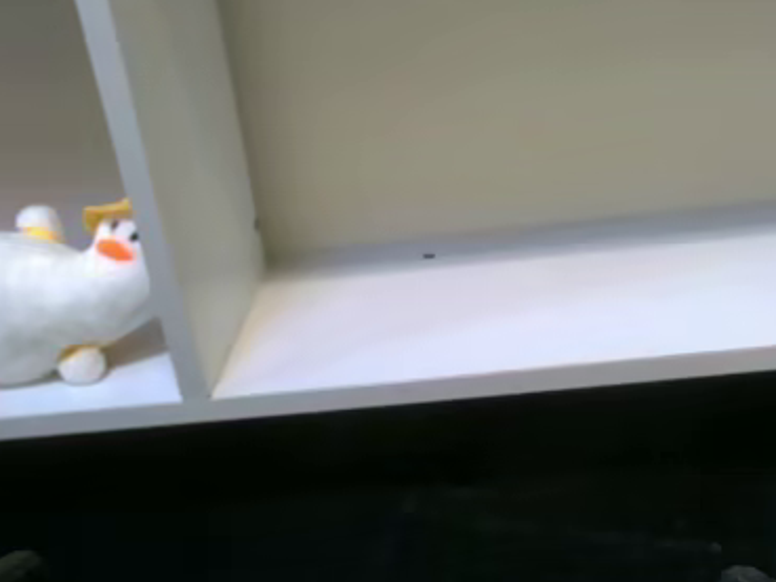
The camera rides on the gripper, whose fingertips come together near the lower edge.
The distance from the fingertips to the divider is 23.2 cm.
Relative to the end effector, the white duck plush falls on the left.
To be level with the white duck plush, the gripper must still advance 22.2 cm.
